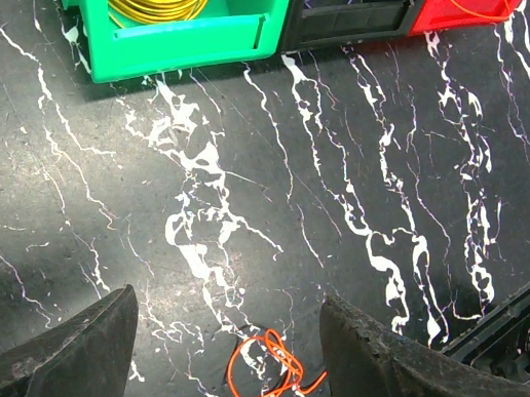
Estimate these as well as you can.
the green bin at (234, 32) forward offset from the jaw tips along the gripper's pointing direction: 18.8 cm.
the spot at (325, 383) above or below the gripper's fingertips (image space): Below.
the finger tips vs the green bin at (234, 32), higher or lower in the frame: Lower.
